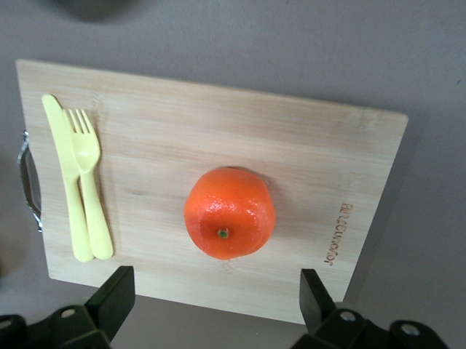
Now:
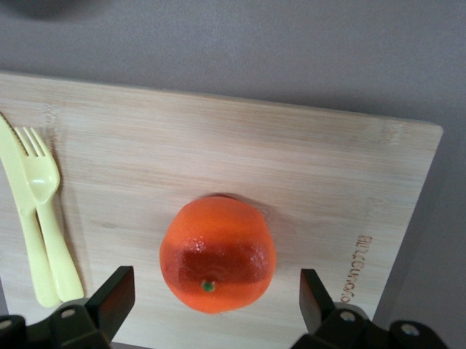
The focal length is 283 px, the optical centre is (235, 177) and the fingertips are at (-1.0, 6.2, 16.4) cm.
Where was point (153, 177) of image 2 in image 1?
[177, 152]
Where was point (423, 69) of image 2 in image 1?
[395, 70]
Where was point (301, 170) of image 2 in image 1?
[296, 148]
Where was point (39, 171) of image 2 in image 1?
[84, 146]
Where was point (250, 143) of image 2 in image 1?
[257, 126]
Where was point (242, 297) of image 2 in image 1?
[248, 244]
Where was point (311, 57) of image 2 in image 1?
[307, 58]
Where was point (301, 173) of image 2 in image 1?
[297, 151]
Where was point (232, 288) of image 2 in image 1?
[241, 237]
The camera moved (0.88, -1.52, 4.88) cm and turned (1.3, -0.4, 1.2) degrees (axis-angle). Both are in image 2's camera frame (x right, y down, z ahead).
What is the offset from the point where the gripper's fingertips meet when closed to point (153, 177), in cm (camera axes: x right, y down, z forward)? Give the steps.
In image 1: (177, 152)
Lens distortion: small
With the camera's turn undone = (177, 152) rotated by (-1.3, 0.4, -1.2) degrees = (179, 160)
Parallax in x = 179 - 153 = 26 px
Pixels from centre = 179 - 235 = -56 px
Depth = (focal length * move right - pixels from centre * move ahead) / parallax = (283 * 0.88 - (-56) * 4.88) / 26 = (249.04 - (-273.28)) / 26 = 522.32 / 26 = 20.1 cm
Right of the camera = (x - centre x) * depth / focal length = (153 - 235) * 20.1 / 283 = -5.8 cm
Down from the camera = (y - centre y) * depth / focal length = (177 - 177) * 20.1 / 283 = 0.0 cm
From the fingertips = (right, down, depth) - fingertips = (-5.8, 0.0, 20.1) - (-1.0, 6.2, 16.4) = (-4.8, -6.2, 3.7) cm
If I closed now, would that point be between the fingertips? no
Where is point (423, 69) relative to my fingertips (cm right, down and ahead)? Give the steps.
In image 1: (395, 70)
Lens distortion: small
With the camera's turn undone = (395, 70) rotated by (-1.3, 0.4, -1.2) degrees = (394, 74)
Parallax in x = 394 - 423 = -29 px
Pixels from centre = 394 - 235 = 159 px
Depth = (focal length * move right - pixels from centre * move ahead) / parallax = (283 * 0.88 - 159 * 4.88) / (-29) = (249.04 - 775.92) / (-29) = -526.88 / (-29) = 18.2 cm
Right of the camera ≈ 12.2 cm
Down from the camera ≈ -7.1 cm
From the fingertips = (right, down, depth) - fingertips = (12.2, -7.1, 18.2) - (-1.0, 6.2, 16.4) = (13.2, -13.3, 1.8) cm
If I closed now, would that point be between the fingertips? no
